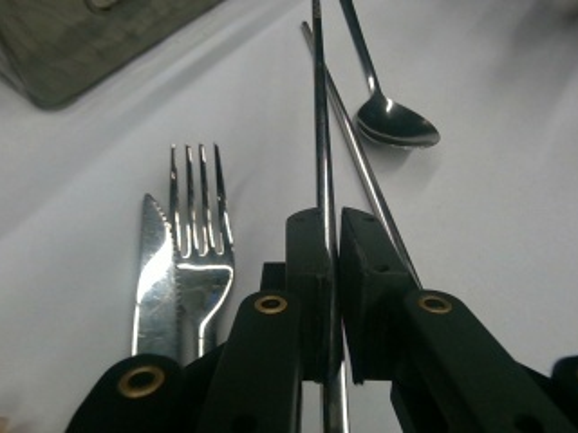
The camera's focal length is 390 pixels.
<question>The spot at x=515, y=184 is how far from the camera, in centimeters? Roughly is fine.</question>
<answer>20</answer>
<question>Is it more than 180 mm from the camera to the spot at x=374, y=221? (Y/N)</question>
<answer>N</answer>
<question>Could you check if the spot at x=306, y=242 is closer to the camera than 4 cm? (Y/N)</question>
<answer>N</answer>
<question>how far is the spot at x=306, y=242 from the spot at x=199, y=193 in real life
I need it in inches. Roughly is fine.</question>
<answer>4</answer>
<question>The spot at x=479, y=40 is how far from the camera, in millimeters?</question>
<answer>247</answer>
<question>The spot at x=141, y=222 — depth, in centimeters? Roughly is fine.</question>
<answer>16</answer>
